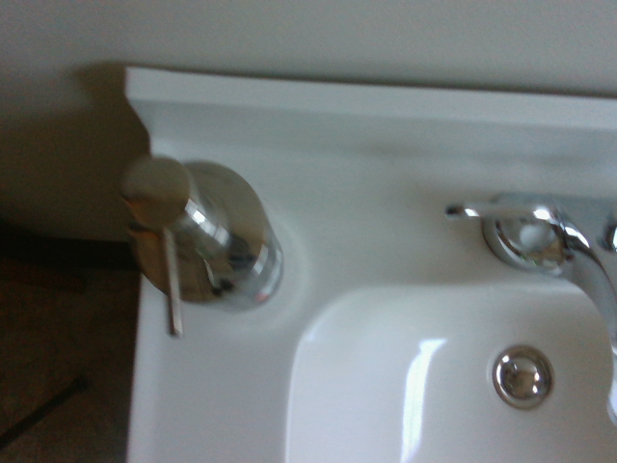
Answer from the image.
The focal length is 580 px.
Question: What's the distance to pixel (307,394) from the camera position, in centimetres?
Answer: I'd estimate 39.2 cm.

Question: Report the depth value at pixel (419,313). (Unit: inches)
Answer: 15.7 in, roughly.

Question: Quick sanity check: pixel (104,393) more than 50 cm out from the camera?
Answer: Yes

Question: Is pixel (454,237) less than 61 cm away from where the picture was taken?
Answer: Yes

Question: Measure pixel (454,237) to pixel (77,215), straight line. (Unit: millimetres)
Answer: That's roughly 636 mm.

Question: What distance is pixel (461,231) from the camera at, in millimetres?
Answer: Around 405 mm.

